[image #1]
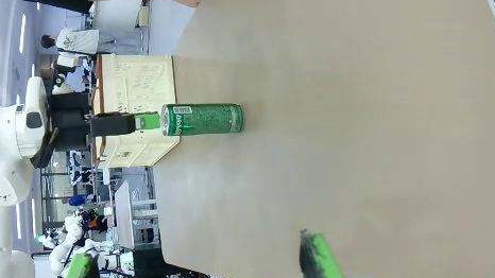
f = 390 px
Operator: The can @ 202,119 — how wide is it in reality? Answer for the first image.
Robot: 1.9 inches
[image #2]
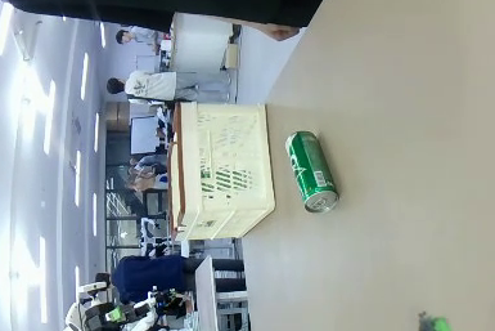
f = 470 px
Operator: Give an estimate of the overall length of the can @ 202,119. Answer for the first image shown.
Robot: 5.5 inches
